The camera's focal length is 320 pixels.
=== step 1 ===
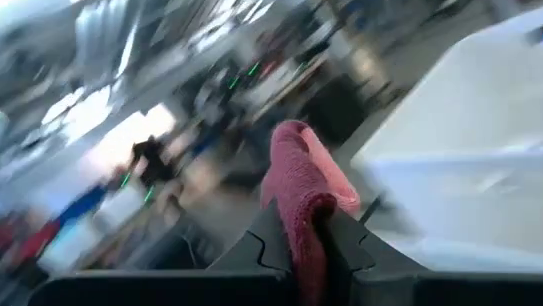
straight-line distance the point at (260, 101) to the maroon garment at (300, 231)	4.02 meters
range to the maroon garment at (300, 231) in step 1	0.07 meters
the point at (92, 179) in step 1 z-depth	3.75 meters
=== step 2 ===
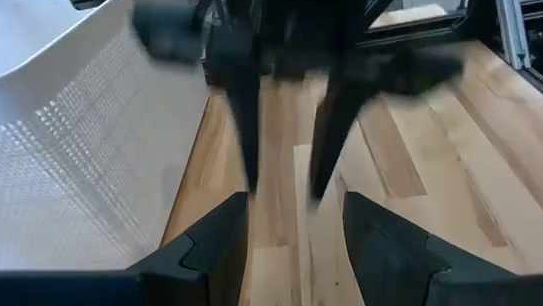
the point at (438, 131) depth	0.38 meters
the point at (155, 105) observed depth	0.34 meters
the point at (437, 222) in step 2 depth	0.30 meters
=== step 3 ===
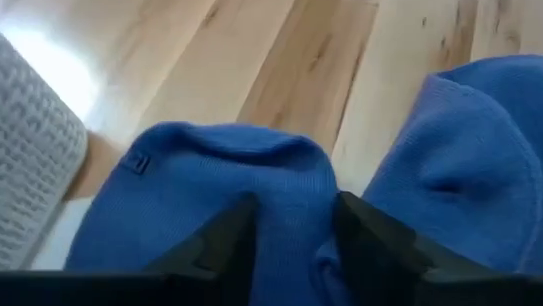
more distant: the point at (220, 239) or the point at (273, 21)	the point at (273, 21)
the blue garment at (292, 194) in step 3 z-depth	0.10 meters
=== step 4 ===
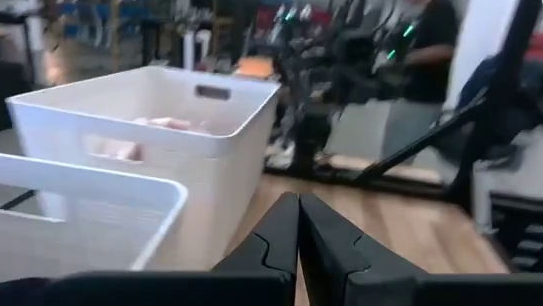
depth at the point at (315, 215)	0.09 meters
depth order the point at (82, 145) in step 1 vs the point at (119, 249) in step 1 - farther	the point at (82, 145) in step 1
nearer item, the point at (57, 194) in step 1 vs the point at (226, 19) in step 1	the point at (57, 194) in step 1
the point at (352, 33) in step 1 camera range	4.77 meters
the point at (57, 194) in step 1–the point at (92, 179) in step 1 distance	0.38 meters
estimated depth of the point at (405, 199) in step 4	0.72 meters
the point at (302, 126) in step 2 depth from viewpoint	0.44 meters
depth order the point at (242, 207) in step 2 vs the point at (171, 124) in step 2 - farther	the point at (171, 124) in step 2
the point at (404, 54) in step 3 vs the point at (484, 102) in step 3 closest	the point at (484, 102) in step 3
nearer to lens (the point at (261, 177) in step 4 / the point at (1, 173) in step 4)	the point at (1, 173) in step 4
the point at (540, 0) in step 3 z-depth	0.14 meters
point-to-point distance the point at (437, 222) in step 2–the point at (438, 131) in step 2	0.13 meters
